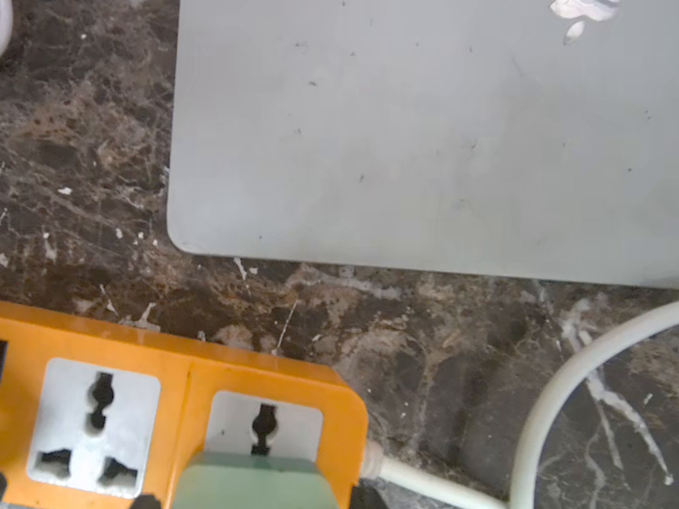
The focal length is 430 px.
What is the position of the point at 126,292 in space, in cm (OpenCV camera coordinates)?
(-7.9, 1.3, 14.6)

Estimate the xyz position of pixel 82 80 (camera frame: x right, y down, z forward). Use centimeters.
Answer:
(-9.5, -6.0, 14.4)

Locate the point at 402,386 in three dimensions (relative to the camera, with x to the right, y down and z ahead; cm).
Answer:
(2.3, 4.9, 17.7)

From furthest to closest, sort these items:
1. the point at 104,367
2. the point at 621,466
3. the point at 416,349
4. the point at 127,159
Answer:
the point at 621,466
the point at 416,349
the point at 127,159
the point at 104,367

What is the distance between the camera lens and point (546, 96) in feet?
0.595

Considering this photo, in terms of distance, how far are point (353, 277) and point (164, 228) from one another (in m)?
0.075

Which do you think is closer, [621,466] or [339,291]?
[339,291]

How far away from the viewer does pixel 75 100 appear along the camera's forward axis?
0.143 metres

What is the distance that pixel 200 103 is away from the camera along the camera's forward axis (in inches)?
5.66

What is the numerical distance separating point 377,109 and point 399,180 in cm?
2.5

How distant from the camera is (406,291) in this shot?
0.585ft

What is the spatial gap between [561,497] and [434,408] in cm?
6.7

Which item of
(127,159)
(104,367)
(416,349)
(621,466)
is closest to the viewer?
(104,367)

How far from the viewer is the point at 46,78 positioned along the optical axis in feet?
0.458

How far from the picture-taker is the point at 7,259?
0.134m

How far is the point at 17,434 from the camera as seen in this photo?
105mm

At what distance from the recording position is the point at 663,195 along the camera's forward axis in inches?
7.71

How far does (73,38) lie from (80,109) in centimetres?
2.4

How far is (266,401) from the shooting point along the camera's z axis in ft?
0.402

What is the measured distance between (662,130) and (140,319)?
8.39 inches

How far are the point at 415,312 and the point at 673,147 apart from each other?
11.7 centimetres

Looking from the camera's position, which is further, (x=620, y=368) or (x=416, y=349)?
(x=620, y=368)
